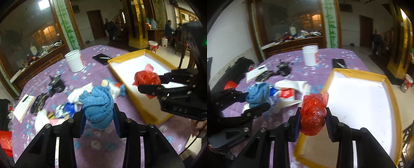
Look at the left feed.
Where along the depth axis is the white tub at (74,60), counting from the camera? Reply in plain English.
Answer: About 0.38 metres from the camera.
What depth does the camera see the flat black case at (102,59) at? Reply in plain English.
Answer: I'd say 0.46 metres.
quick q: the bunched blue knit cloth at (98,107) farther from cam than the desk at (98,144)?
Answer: No.
